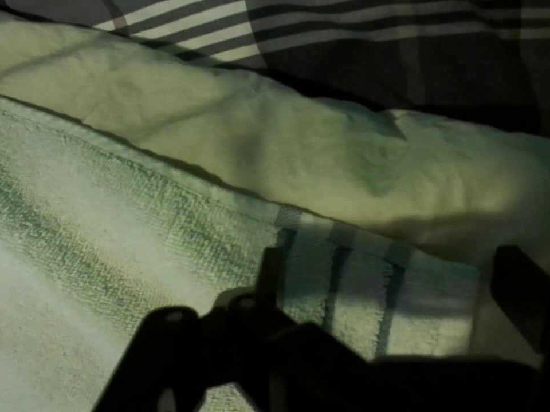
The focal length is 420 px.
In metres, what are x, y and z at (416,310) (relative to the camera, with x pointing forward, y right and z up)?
(0.161, 0.056, -0.041)

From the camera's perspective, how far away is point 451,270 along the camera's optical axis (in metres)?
0.15

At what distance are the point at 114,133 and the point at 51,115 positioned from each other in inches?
1.38

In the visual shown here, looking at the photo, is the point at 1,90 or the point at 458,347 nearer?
the point at 458,347

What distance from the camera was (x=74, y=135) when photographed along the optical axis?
20.9cm

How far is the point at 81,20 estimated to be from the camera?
0.25 metres

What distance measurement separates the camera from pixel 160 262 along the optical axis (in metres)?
0.19

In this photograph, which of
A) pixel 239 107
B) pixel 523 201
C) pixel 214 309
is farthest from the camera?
pixel 239 107

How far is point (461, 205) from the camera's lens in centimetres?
16.0

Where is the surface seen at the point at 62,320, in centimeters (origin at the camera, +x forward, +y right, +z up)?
(21.8, -10.4, -5.7)

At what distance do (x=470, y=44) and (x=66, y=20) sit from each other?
225 mm

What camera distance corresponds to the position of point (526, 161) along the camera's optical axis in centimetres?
15.8

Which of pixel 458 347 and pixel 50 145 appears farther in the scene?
pixel 50 145

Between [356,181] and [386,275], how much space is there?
0.04m

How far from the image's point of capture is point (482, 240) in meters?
0.16

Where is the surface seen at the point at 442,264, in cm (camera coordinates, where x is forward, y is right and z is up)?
(15.7, 6.4, -2.3)

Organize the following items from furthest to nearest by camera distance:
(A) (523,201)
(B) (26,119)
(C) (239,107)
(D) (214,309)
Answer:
(B) (26,119)
(C) (239,107)
(A) (523,201)
(D) (214,309)

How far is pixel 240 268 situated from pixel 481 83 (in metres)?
0.16

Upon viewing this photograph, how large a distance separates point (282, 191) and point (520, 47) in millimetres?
168

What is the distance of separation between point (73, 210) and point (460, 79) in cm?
20.3

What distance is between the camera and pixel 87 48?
0.23 m

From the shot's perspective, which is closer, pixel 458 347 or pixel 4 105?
pixel 458 347

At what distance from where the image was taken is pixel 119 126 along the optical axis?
208 mm
